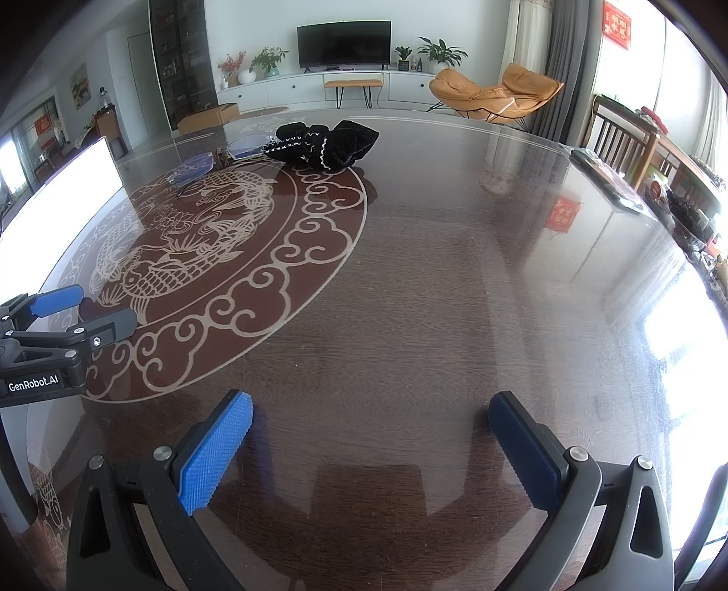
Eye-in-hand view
camera distance: the point at (146, 427) less than the point at (441, 278)?
[A] No [B] Yes
B
At what distance from the camera does the point at (349, 202) appear?
[A] 112 millimeters [B] 365 millimeters [C] 203 millimeters
C
For my depth test, please say which of the point at (167, 283) and the point at (376, 550) is the farther object.
[A] the point at (167, 283) [B] the point at (376, 550)
A
Camera distance of the point at (305, 306)?
[A] 144 millimeters [B] 261 millimeters
A
How far from the camera would you say the point at (379, 246) is?
[A] 705 millimeters [B] 347 millimeters [C] 171 millimeters [D] 84 millimeters
C
Quick check: how far is the point at (379, 246) from the point at (167, 283)?
[A] 148 millimeters [B] 80 millimeters [C] 43 millimeters [D] 273 millimeters
A
how far away is the point at (441, 278) from the point at (305, 306)
[A] 77 millimeters [B] 216 millimeters [C] 129 millimeters
A
What distance is there between the point at (349, 202) and the point at (376, 550)?
[A] 216 millimeters [B] 457 millimeters
A
